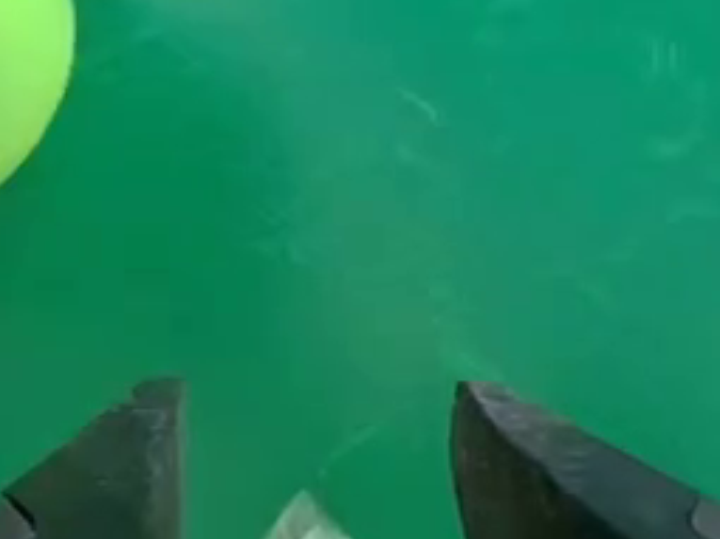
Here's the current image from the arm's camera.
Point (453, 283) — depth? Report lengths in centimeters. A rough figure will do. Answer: Around 24 centimeters.
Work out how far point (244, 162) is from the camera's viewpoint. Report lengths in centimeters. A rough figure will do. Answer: 26 centimeters.
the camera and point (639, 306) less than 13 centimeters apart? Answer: No.
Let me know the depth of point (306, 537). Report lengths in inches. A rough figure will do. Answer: I'd estimate 9 inches.
